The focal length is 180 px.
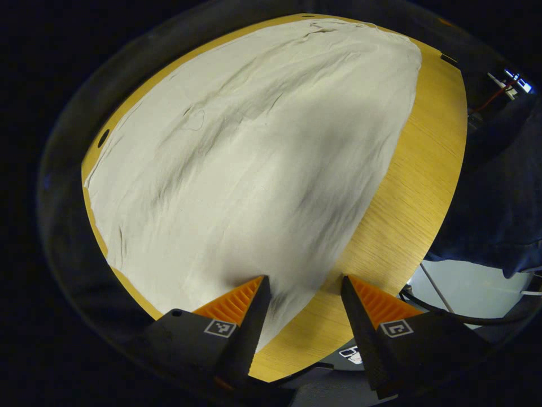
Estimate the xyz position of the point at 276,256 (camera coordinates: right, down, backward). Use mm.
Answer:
(3, 38, -111)

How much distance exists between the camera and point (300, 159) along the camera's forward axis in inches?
4.52

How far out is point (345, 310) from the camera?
90 millimetres

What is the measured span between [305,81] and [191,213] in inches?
6.19

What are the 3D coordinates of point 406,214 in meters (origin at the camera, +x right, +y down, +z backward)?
(0.087, 0.008, -0.093)

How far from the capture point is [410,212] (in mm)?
92

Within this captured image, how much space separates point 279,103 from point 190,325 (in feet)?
0.573

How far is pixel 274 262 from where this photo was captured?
11.1cm

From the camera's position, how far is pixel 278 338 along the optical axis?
0.107 m

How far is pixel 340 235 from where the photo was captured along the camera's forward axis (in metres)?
0.103

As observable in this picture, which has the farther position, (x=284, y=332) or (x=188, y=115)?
(x=188, y=115)

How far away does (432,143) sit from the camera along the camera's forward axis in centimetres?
9.2

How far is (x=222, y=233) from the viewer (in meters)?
0.120

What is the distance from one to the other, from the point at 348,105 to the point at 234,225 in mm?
134

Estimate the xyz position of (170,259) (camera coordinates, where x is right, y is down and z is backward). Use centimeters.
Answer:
(-8.4, 5.0, -12.5)

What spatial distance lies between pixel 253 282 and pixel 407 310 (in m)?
0.094

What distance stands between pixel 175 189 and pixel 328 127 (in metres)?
0.127

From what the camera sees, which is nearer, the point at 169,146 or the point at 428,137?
the point at 428,137

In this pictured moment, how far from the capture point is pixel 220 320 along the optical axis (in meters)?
0.067

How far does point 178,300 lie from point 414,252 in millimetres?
192
